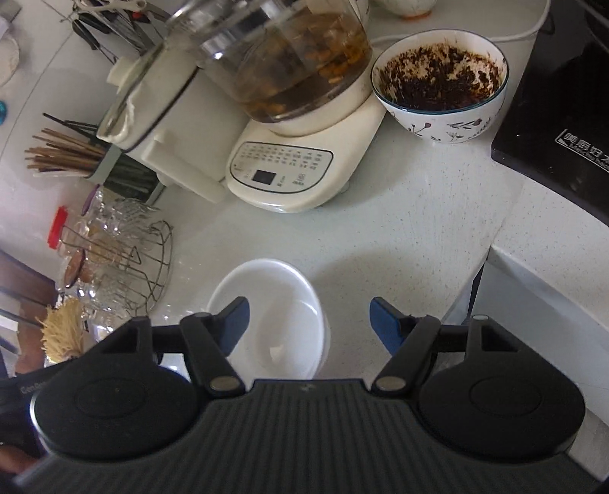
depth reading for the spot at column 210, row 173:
33.0 cm.
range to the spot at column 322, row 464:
3.5 cm.
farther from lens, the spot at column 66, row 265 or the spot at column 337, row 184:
The spot at column 66, row 265.
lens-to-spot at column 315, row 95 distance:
22.5 cm.
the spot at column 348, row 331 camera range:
21.0 cm.
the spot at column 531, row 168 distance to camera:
16.7 cm.
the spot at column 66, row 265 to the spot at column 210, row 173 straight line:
25.8 cm.
